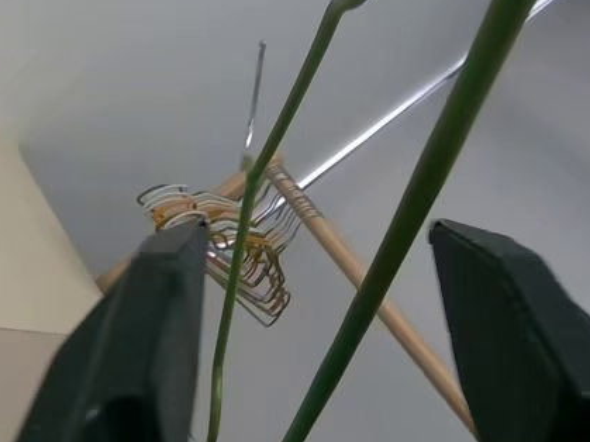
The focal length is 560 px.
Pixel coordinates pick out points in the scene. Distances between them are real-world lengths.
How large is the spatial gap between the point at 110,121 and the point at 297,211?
0.367 meters

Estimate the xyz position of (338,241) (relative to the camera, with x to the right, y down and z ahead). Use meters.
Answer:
(0.061, 0.028, 0.797)

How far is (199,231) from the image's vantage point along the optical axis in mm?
94

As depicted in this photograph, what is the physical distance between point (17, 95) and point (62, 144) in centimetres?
14.3

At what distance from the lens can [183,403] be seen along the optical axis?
76 mm

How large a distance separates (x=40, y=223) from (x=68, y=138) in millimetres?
207

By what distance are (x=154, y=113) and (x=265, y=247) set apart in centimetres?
34.9

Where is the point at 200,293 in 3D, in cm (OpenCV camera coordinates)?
(-1.6, 1.2, 9.1)

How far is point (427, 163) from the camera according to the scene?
0.081 meters

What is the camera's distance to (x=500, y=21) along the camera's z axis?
0.069m

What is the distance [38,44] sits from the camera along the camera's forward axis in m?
0.713

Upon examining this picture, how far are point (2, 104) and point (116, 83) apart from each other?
0.174 meters

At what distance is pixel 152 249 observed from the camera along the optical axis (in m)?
0.082

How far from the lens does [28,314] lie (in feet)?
1.776

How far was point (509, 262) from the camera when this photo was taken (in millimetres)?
79

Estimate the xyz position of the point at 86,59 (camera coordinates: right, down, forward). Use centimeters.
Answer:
(-30.3, -23.5, 78.2)

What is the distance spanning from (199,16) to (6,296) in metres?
0.530

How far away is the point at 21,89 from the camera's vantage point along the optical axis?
2.465 feet
